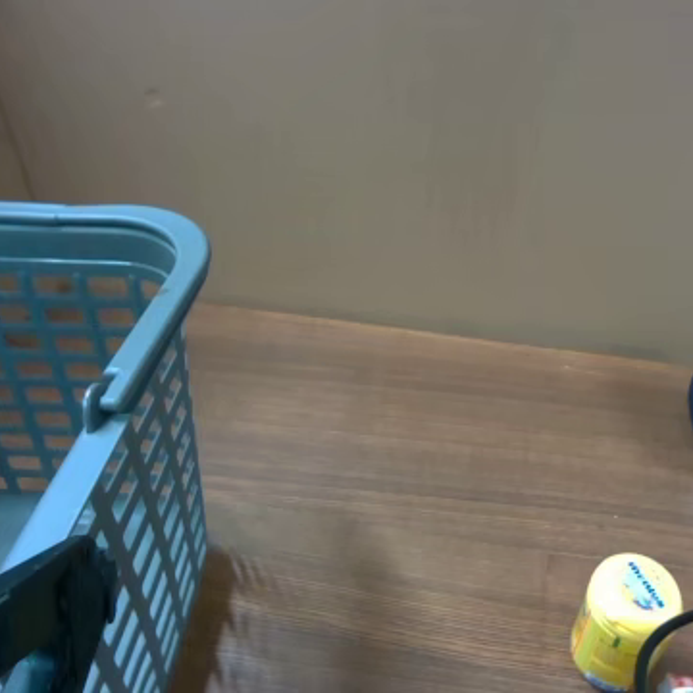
the yellow container seen at (634, 599) left-right relation to gripper: right
in-hand camera vertical offset from the tool axis to the yellow container seen at (634, 599): down 24 cm
remaining TCP advance to the yellow container seen at (634, 599): 21 cm
